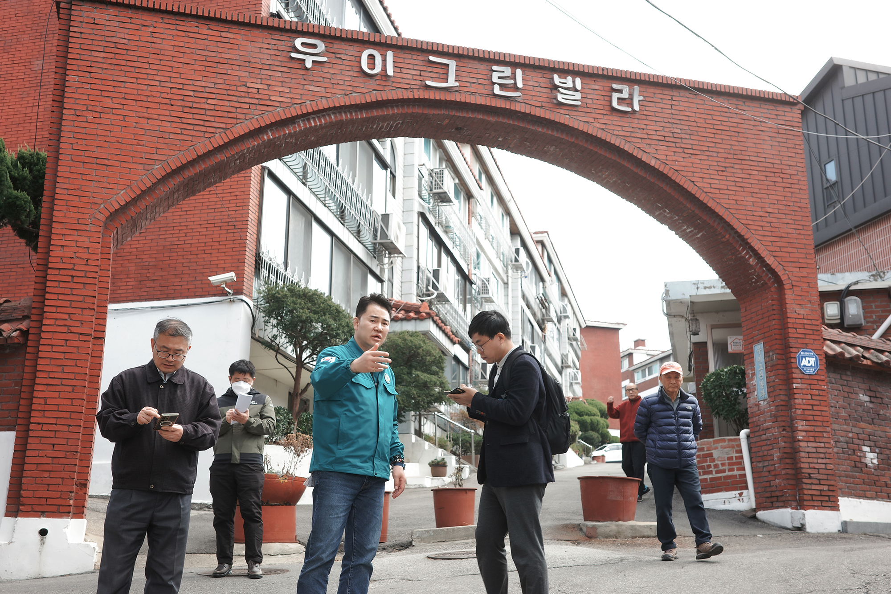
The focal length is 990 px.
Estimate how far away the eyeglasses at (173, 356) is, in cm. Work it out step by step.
Opposite edges: (156, 351), (186, 357)
Physical size ≈ 14.4 cm
Size in the image = √((186 − 156)² + (357 − 351)²) = 31 px
Depth = focal length × physical size / size in the image = 990 × 14.4 / 31 = 459.9 cm
